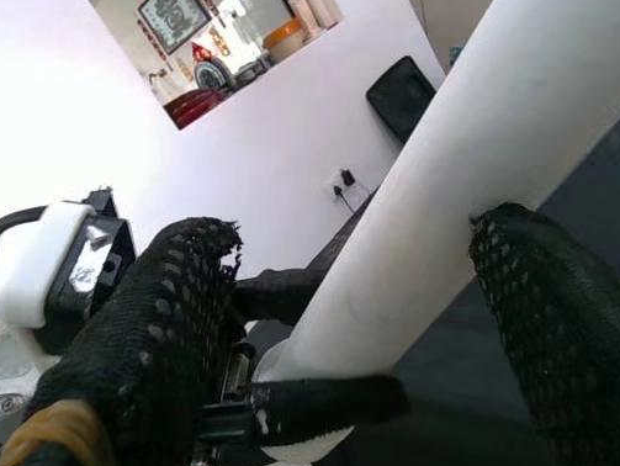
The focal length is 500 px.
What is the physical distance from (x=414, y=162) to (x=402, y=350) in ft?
0.175

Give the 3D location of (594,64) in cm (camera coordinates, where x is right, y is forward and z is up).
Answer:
(4.4, 7.4, 2.6)

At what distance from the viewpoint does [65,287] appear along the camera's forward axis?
0.465 ft

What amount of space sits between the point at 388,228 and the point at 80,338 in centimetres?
6.0

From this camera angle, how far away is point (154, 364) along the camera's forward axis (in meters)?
0.062

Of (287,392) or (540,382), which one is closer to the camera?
(540,382)

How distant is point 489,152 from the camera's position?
86 millimetres

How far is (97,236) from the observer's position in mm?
150

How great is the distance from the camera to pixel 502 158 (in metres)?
0.086

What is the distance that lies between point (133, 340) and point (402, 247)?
0.188ft

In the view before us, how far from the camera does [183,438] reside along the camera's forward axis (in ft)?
0.217

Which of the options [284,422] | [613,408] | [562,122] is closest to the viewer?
[613,408]

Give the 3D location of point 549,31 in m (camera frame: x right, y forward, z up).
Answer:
(0.037, 0.074, 0.031)

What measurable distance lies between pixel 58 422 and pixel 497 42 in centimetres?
8.2

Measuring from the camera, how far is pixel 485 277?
0.279 ft

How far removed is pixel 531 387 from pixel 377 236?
42 mm

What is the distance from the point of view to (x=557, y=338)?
0.066m

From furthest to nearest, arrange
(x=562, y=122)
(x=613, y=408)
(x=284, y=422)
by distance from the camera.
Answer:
(x=284, y=422) > (x=562, y=122) > (x=613, y=408)

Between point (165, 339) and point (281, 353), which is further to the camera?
point (281, 353)

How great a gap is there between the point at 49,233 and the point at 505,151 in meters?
0.128

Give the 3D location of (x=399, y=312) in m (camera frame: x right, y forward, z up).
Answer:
(0.021, 0.112, -0.018)

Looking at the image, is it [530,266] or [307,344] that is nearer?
[530,266]

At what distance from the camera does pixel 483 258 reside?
0.277ft
